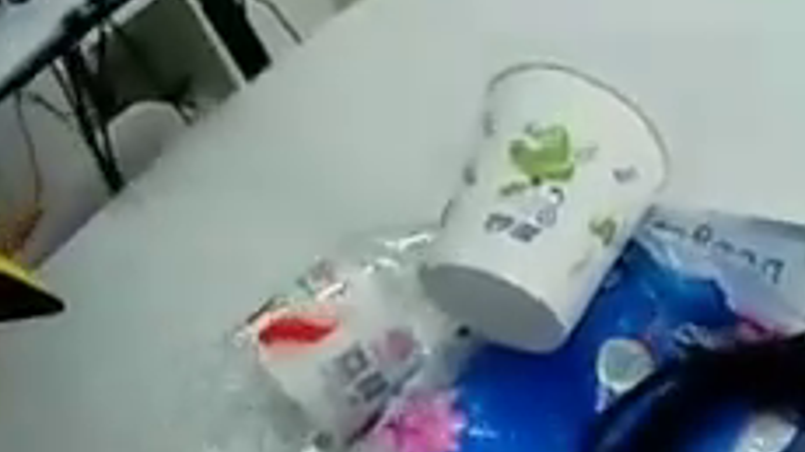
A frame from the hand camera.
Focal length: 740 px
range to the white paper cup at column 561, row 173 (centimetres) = 23.0
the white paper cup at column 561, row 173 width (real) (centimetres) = 5.7
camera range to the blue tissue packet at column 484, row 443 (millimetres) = 236
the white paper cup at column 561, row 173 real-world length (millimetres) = 93
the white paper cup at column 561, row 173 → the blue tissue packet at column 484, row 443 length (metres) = 0.090
